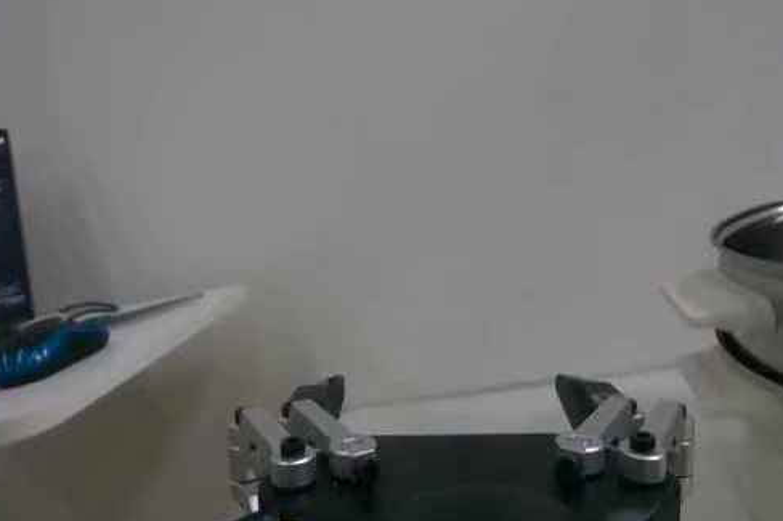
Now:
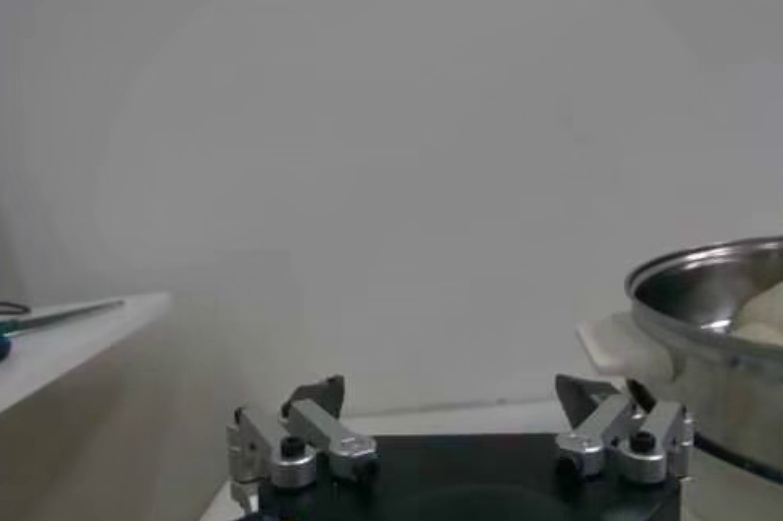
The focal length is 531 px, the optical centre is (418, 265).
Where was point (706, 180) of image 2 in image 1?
out of view
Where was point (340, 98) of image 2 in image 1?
[396, 81]
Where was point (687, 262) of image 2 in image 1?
[777, 214]
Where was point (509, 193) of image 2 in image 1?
[573, 162]
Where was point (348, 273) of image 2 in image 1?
[414, 255]
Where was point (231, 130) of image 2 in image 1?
[293, 122]
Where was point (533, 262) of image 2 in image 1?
[602, 232]
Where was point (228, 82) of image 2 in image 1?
[287, 75]
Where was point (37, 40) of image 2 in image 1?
[110, 54]
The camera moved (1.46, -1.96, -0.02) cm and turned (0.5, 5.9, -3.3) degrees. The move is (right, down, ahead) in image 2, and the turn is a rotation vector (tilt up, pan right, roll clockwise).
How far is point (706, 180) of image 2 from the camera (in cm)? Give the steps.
In image 1: out of view, so can't triangulate
Depth ≈ 63.7 cm
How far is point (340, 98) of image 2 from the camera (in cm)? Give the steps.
In image 1: (396, 81)
Lens distortion: small
Without the rotation = (396, 81) rotated by (-0.5, -5.9, 3.3) degrees = (352, 82)
Shift in y = 82 - 98 = -16 px
Pixels from centre = 82 - 265 = -183 px
Depth = (focal length * move down - pixels from centre * move ahead) / shift = (531 * (-1.96) - (-183) * (-0.02)) / (-16) = (-1040.76 - 3.66) / (-16) = -1044.42 / (-16) = 65.3 cm
